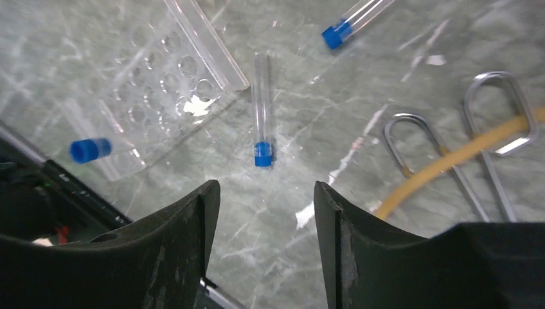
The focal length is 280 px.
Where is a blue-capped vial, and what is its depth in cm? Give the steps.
Location: (259, 86)
Edge pixels: (259, 52), (264, 166)
Size in the image = sqrt((264 - 259)^2 + (166 - 52)^2) = 114 px
True size ≈ 8.2 cm
Distance = focal length * true size / size in the image = 280 * 8.2 / 114 = 20.1 cm
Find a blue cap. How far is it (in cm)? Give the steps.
Location: (89, 149)
Edge pixels: (88, 139), (91, 160)
Size in the image = sqrt((91 - 88)^2 + (160 - 139)^2) = 21 px
True size ≈ 1.2 cm
Distance = focal length * true size / size in the image = 280 * 1.2 / 21 = 16.0 cm
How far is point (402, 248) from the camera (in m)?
0.046
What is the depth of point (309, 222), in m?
0.219
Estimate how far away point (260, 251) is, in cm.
24.0
